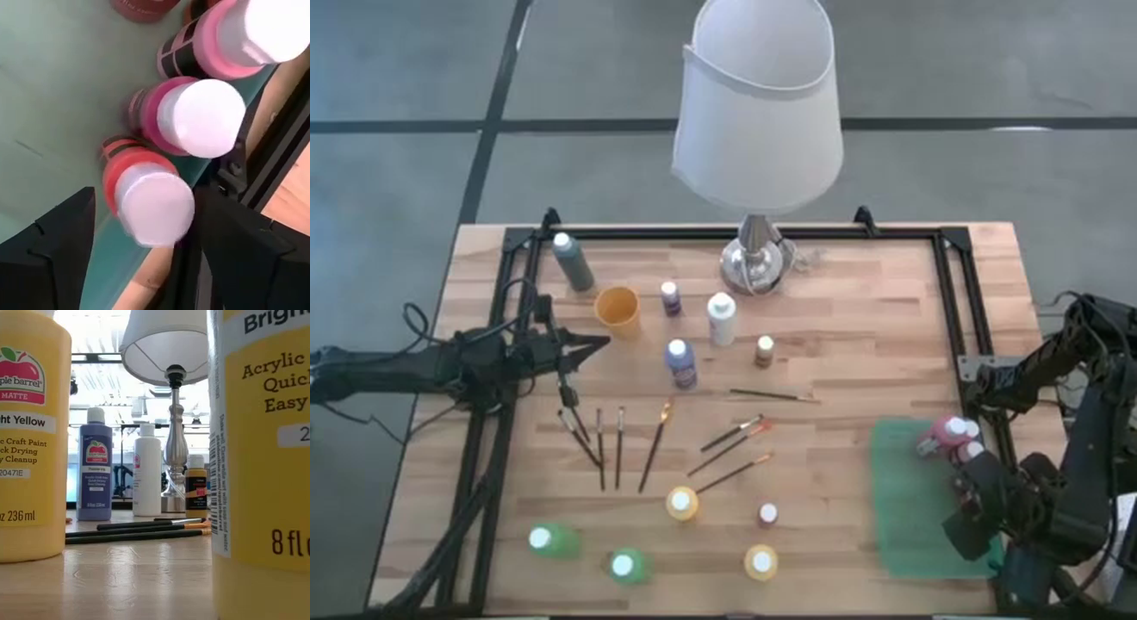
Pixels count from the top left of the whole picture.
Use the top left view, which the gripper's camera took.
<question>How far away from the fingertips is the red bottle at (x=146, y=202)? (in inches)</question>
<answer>~0.7 inches.</answer>
